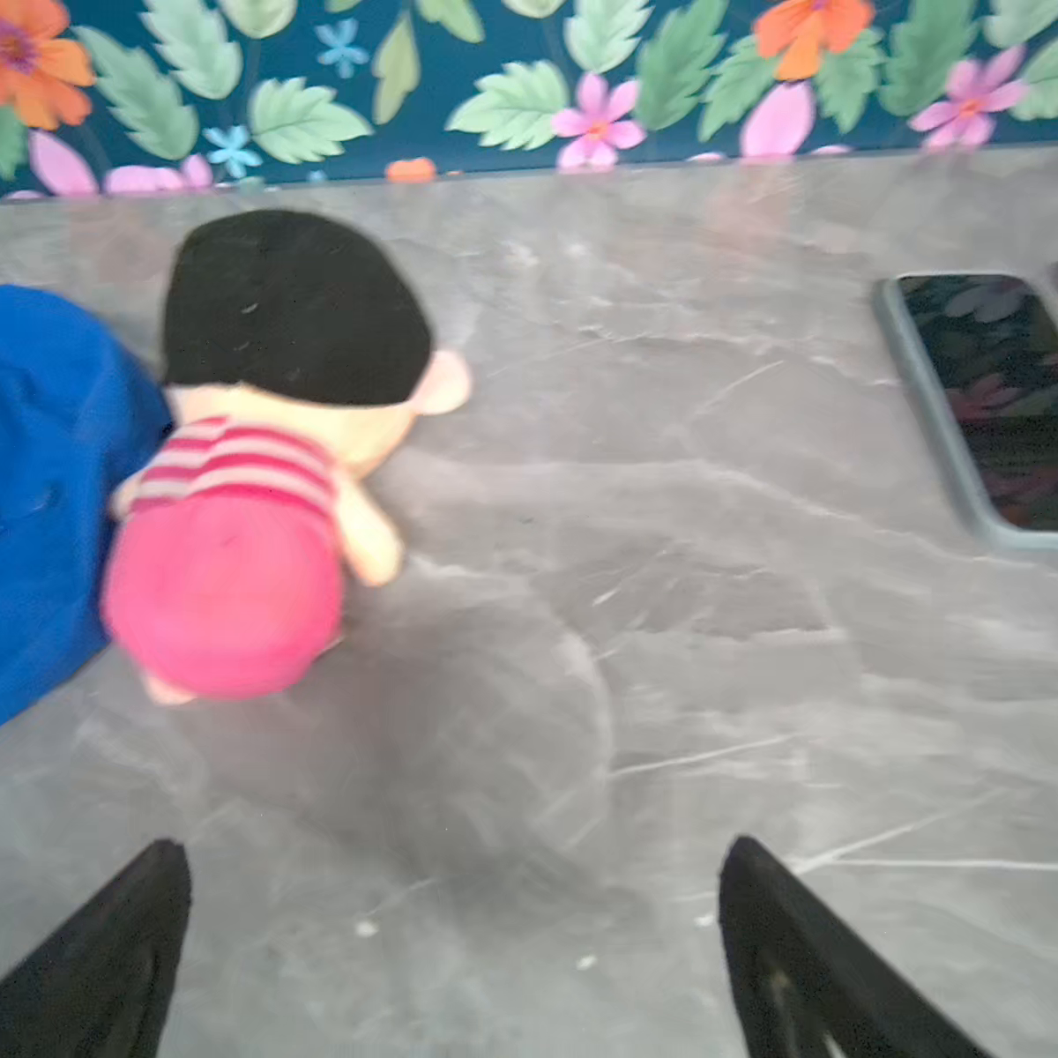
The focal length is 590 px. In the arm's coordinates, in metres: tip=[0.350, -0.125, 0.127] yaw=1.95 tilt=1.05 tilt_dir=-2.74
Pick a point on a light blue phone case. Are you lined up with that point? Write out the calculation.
Light blue phone case: at (996, 531)
Going straight down, the gripper lands at: (467, 916)
Offset right in the picture ≈ 0.225 m
Offset up in the picture ≈ 0.127 m
Picture right, in the arm's axes = (cos(yaw), sin(yaw)) = (cos(1.95), sin(1.95)) = (-0.370, 0.929)
Picture up, in the arm's axes = (-sin(yaw), cos(yaw)) = (-0.929, -0.370)
Move = offset right · picture right + offset up · picture up = 0.225 · (-0.370, 0.929) + 0.127 · (-0.929, -0.370) = (-0.201, 0.162) m
New position = tip + move = (0.350, -0.125) + (-0.201, 0.162) = (0.149, 0.037) m
Length of the move = √((-0.201)² + 0.162²) = 0.258 m
Lined up (within 0.02 m)? 0.258 ≥ 0.02, so no
